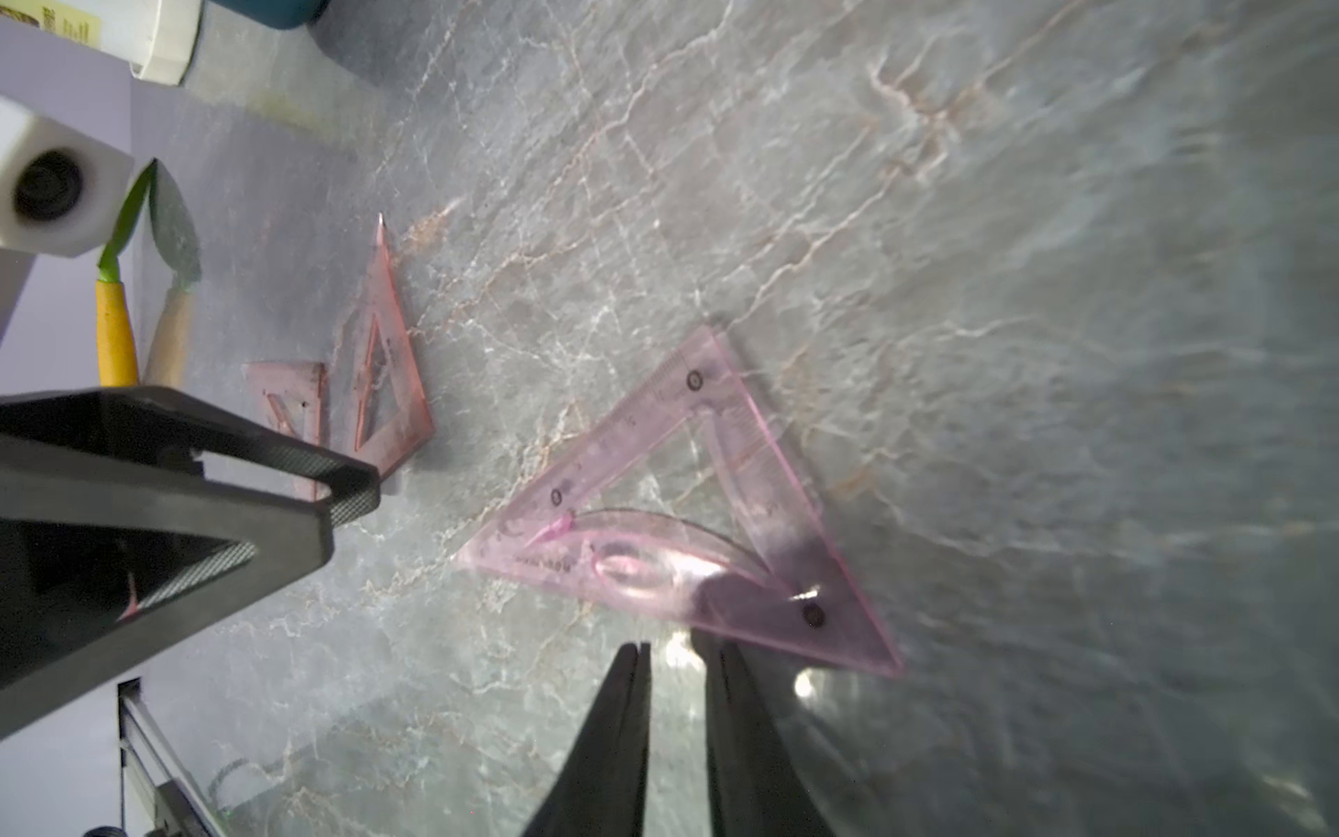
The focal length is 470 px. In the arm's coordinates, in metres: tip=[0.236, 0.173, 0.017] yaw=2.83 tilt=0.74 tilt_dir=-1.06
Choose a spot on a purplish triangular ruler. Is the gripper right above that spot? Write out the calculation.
Purplish triangular ruler: pixel (774, 594)
Going straight down, the gripper lands at: (699, 655)
Error right in the image ≈ 0.017 m
Error up in the image ≈ 0.016 m
Image right, in the arm's axes = (cos(yaw), sin(yaw)) = (cos(2.83), sin(2.83)) = (-0.952, 0.307)
Image up, in the arm's axes = (-sin(yaw), cos(yaw)) = (-0.307, -0.952)
Move = error right * image right + error up * image up = 0.017 * (-0.952, 0.307) + 0.016 * (-0.307, -0.952) = (-0.021, -0.010) m
New position = tip + move = (0.236, 0.173) + (-0.021, -0.010) = (0.215, 0.163) m
Distance to move = sqrt((-0.021)^2 + (-0.010)^2) = 0.023 m
Lined up (within 0.02 m)? 0.023 >= 0.02, so no
